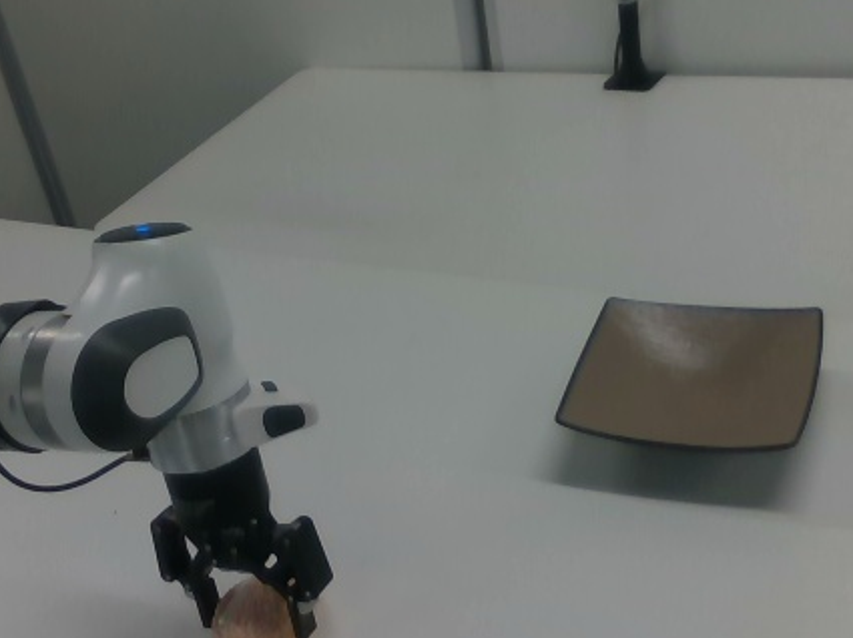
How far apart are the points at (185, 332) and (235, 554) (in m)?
0.201
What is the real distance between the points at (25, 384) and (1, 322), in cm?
6.4
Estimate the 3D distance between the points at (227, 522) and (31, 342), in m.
0.212
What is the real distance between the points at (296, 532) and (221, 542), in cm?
6.9
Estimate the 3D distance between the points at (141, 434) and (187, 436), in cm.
7.4
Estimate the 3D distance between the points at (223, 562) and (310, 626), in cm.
8.4
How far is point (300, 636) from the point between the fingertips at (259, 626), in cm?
4.9
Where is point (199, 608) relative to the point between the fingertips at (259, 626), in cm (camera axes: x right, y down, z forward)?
-5.0, -1.3, 0.7
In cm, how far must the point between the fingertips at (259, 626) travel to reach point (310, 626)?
5.8
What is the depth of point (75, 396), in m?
0.769
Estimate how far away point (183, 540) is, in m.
0.998
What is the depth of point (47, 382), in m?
0.776
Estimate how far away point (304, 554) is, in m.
0.919
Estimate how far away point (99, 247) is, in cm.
83.6
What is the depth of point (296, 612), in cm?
94.6
